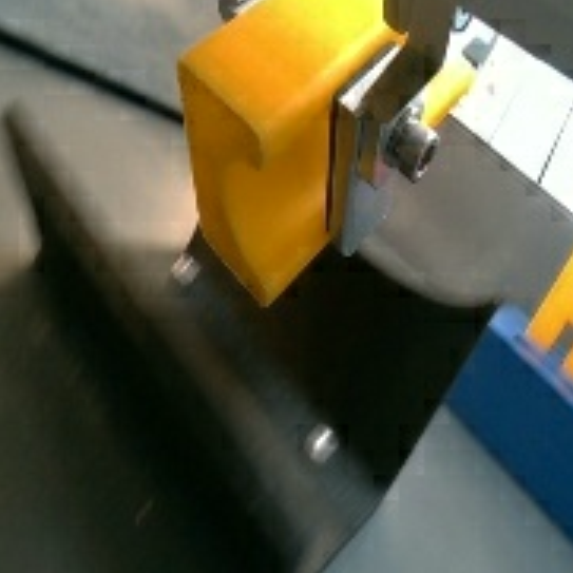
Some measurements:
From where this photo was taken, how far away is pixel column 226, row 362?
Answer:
about 7.1 in
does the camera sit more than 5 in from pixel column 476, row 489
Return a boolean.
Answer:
true
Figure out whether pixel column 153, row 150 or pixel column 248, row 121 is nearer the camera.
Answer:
pixel column 248, row 121
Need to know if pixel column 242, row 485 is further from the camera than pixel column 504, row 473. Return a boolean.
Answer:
false
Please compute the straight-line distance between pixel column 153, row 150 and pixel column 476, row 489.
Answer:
about 9.8 in
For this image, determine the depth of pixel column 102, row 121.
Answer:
about 12.1 in
